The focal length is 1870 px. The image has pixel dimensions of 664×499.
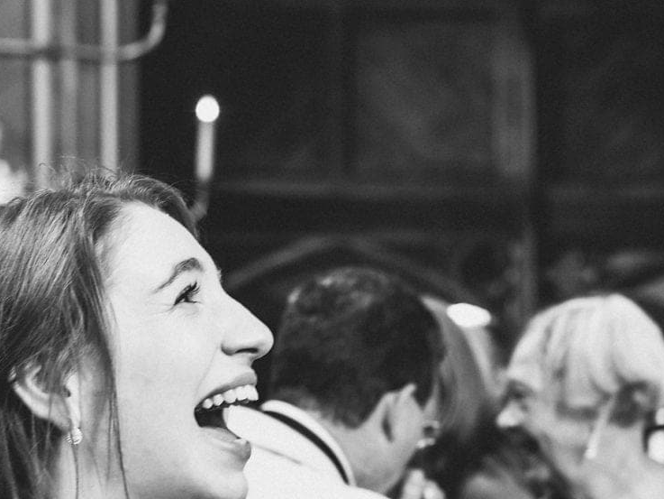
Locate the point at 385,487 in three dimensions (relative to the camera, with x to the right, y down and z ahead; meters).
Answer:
(0.10, 0.44, 3.44)

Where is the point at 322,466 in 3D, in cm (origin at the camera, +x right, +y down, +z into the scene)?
(-1, 34, 300)

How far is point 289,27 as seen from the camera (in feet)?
44.4

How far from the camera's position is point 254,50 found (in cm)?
1348

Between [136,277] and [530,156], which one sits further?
[530,156]

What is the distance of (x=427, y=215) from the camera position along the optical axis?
13417 millimetres

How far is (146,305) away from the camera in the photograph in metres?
2.25

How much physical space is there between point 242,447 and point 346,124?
444 inches

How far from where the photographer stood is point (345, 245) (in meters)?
13.4

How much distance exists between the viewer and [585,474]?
3873 mm

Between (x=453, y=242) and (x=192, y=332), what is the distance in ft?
36.6

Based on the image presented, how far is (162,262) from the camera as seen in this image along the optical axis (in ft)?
7.43

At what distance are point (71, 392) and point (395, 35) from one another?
11.6 metres

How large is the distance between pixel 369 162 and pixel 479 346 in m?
8.62

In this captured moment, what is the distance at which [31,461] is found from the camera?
2206 mm

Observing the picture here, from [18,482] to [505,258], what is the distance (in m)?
11.2

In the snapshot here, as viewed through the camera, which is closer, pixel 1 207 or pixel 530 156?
pixel 1 207

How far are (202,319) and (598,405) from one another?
5.92 ft

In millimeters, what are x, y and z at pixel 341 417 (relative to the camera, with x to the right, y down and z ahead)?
(18, 289, 3241)

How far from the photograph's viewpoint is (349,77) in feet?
44.3
